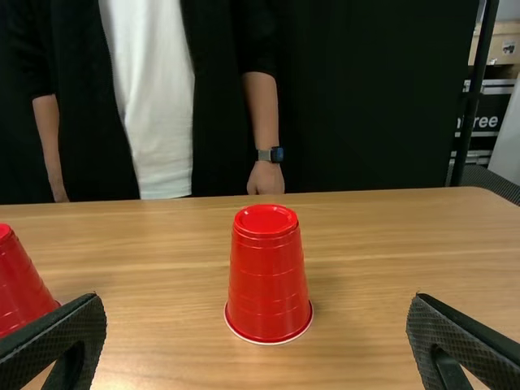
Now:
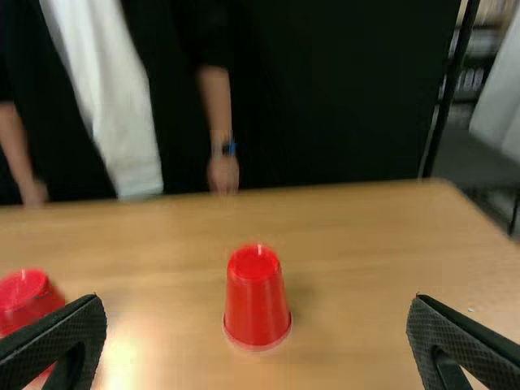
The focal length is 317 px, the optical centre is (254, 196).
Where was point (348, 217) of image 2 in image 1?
[374, 215]
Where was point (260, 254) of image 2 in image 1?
[274, 210]
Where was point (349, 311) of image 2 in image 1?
[386, 304]
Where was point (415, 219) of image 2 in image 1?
[453, 218]
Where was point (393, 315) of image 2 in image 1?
hidden
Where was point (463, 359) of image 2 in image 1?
on the gripper
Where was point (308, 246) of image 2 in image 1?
[329, 240]
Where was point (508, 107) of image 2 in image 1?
out of view
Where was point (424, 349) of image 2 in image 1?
on the gripper
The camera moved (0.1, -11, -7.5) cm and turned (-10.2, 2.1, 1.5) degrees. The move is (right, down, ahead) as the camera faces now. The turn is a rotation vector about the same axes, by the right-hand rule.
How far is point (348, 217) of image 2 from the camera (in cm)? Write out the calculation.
Match in image 1: (374, 215)
Lens distortion: small
With the camera's turn undone = (374, 215) rotated by (10.2, -2.1, -1.5) degrees = (361, 156)
Disparity in y = 156 - 217 = -61 px
Pixels from centre = 156 - 196 = -40 px
Depth = (focal length * move down - pixels from centre * move ahead) / disparity = (317 * (-11) - (-40) * (-7.5)) / (-61) = (-3487 - 300) / (-61) = -3787 / (-61) = 62.1 cm
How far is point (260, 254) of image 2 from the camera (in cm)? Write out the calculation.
Match in image 1: (274, 210)
Lens distortion: small
With the camera's turn undone = (274, 210) rotated by (10.2, -2.1, -1.5) degrees = (262, 153)
Disparity in y = 153 - 254 = -101 px
Pixels from centre = 153 - 196 = -43 px
Depth = (focal length * move down - pixels from centre * move ahead) / disparity = (317 * (-11) - (-43) * (-7.5)) / (-101) = (-3487 - 322.5) / (-101) = -3809.5 / (-101) = 37.7 cm
